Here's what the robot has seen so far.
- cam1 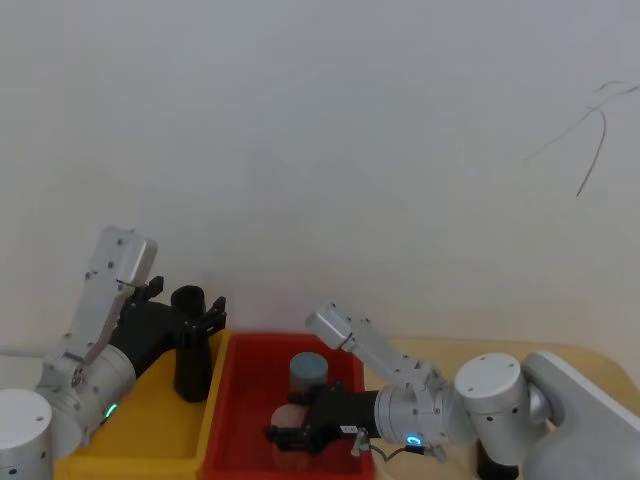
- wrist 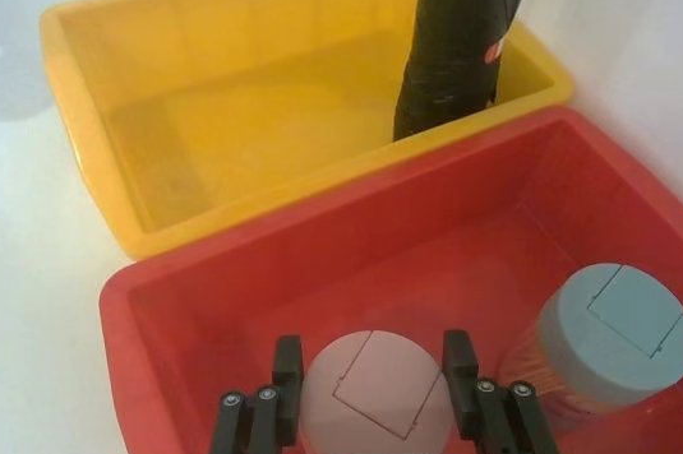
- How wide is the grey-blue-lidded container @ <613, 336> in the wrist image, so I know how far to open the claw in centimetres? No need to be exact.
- Around 5 centimetres
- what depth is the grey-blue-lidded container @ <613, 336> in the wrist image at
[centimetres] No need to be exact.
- Around 17 centimetres
